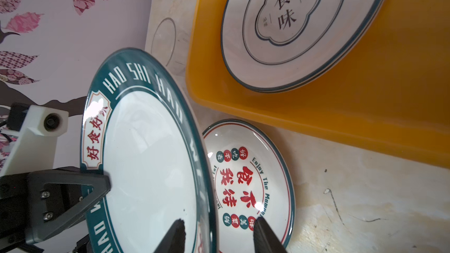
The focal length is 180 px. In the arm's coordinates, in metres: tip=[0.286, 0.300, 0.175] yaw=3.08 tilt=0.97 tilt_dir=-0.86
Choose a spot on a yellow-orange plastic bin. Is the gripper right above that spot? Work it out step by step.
Yellow-orange plastic bin: pixel (382, 100)
Spot straight below the gripper: (216, 227)
Error right in the picture ≈ 0.069 m
Error up in the picture ≈ 0.083 m
Picture right, in the arm's axes = (cos(yaw), sin(yaw)) = (cos(3.08), sin(3.08)) = (-0.998, 0.062)
Picture up, in the arm's axes = (-sin(yaw), cos(yaw)) = (-0.062, -0.998)
Move = error right × picture right + error up × picture up = 0.069 × (-0.998, 0.062) + 0.083 × (-0.062, -0.998) = (-0.074, -0.079) m
Target = tip + move = (0.286, 0.300) + (-0.074, -0.079) = (0.212, 0.221) m
Distance to move = √((-0.074)² + (-0.079)²) = 0.108 m
Lined up (within 0.02 m)? 0.108 ≥ 0.02, so no
